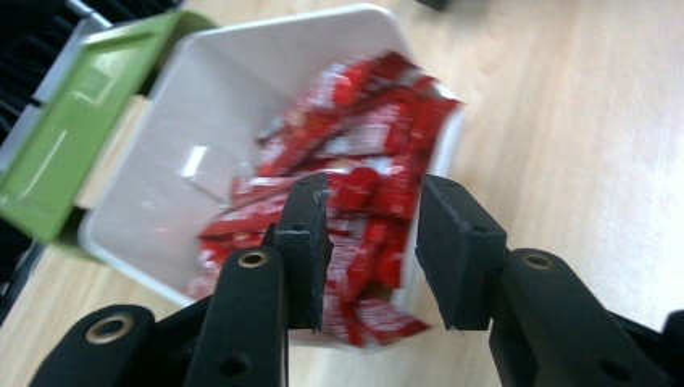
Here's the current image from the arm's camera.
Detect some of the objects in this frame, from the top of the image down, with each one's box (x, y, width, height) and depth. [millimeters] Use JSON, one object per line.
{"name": "white plastic bin", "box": [79, 5, 382, 306], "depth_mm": 229}
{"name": "green plastic container", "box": [0, 11, 215, 231], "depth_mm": 208}
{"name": "red packet", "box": [365, 52, 51, 43], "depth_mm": 160}
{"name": "red packet", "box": [308, 58, 66, 52], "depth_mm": 162}
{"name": "red packet", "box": [408, 97, 50, 56], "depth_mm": 163}
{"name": "red packet", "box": [313, 103, 100, 55], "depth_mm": 158}
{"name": "red packet", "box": [258, 106, 84, 71], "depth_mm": 180}
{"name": "red packet", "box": [326, 166, 55, 45], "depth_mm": 144}
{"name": "red packet", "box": [229, 177, 68, 33], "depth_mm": 226}
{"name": "red packet", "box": [366, 189, 52, 32], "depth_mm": 145}
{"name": "red packet", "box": [200, 194, 87, 45], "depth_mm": 185}
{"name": "red packet", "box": [327, 213, 41, 26], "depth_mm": 155}
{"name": "red packet", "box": [363, 216, 47, 27], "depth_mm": 148}
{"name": "red packet", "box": [374, 227, 34, 62], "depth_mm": 147}
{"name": "red packet", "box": [226, 232, 37, 18], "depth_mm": 204}
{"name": "red packet", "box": [326, 235, 51, 67], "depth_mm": 145}
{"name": "red packet", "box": [197, 240, 34, 34], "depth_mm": 218}
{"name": "red packet", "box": [323, 290, 42, 57], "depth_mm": 143}
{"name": "red packet", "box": [357, 298, 72, 45], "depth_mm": 140}

